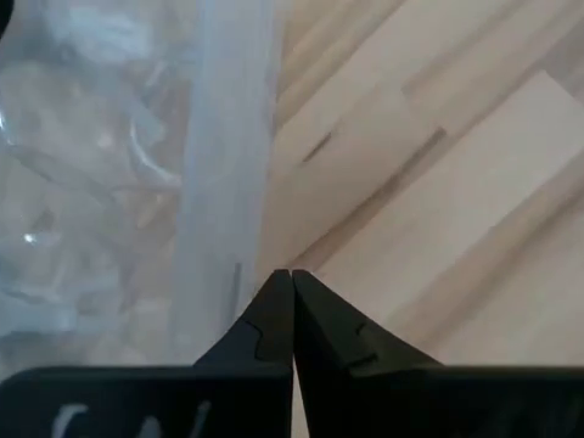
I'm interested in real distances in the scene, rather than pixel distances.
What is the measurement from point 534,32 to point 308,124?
0.383ft

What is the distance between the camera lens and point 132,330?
9.12 inches

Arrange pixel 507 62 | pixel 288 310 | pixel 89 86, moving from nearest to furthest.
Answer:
pixel 288 310
pixel 507 62
pixel 89 86

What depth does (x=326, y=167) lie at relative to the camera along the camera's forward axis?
21.5 cm

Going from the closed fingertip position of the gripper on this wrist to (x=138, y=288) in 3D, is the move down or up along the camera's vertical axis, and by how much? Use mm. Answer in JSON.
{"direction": "down", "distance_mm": 22}

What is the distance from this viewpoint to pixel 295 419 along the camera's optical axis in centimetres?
22.1

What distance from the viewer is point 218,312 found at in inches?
8.96

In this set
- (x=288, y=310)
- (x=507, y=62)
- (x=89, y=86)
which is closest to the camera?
(x=288, y=310)

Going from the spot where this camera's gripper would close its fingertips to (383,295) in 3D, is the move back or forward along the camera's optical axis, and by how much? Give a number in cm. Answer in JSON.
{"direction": "forward", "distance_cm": 10.4}

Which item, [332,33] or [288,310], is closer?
[288,310]

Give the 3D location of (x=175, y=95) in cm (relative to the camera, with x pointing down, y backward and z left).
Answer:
(-7.1, -22.2, 6.7)

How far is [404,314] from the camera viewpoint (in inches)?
8.41

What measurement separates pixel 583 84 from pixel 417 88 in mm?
75

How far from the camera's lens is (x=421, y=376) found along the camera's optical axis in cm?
3.9

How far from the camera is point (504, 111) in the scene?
0.671ft

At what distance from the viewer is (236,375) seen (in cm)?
3.4

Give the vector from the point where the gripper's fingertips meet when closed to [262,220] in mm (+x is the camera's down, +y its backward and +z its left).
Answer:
(-19, -110, 17)

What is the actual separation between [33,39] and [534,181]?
290 mm

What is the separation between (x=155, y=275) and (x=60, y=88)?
0.419 ft

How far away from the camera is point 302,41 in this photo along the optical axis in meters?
0.213

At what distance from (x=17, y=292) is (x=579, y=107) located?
12.90 inches

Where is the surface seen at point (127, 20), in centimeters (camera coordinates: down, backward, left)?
(-11.4, -21.7, 9.4)

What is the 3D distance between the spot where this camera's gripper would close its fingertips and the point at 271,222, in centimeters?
11.1

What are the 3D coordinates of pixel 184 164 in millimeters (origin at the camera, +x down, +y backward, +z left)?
(-31, -225, 63)

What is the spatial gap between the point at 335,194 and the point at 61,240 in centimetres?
16.8

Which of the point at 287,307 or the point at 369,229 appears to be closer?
the point at 287,307

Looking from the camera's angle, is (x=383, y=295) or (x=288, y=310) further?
(x=383, y=295)
